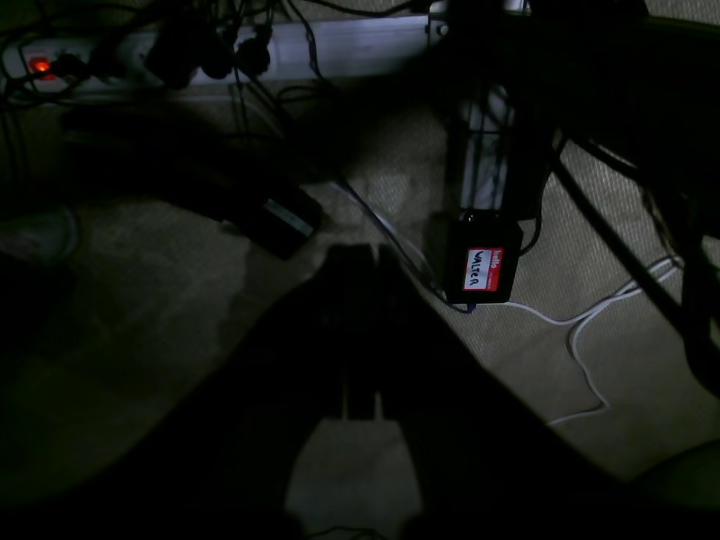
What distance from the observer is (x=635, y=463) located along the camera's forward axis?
0.97 metres

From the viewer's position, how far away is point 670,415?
0.88m

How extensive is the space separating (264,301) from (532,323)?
49.4 cm

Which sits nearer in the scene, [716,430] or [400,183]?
[400,183]

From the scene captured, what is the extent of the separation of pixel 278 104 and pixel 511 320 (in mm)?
547

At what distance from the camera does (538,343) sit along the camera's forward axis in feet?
2.58

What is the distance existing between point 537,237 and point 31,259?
819 mm

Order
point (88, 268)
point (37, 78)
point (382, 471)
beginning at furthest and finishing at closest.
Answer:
point (382, 471) → point (88, 268) → point (37, 78)

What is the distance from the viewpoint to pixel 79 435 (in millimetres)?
884

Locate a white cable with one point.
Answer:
[573,336]

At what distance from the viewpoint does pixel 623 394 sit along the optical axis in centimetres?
84.9

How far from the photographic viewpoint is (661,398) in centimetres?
85.3

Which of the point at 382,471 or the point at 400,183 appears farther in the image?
the point at 382,471

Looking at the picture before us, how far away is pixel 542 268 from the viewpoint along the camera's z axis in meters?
0.70

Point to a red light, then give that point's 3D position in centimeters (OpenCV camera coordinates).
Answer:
[41,66], at (-37.7, -24.2, 47.5)

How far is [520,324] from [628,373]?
0.877 feet

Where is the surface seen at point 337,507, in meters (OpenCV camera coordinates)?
(-0.060, 0.638, 1.085)

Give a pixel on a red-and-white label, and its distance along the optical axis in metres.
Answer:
[484, 268], 0.600 metres

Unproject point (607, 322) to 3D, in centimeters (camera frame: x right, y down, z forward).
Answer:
(45.7, 9.7, 75.6)

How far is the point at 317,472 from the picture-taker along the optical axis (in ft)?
3.31
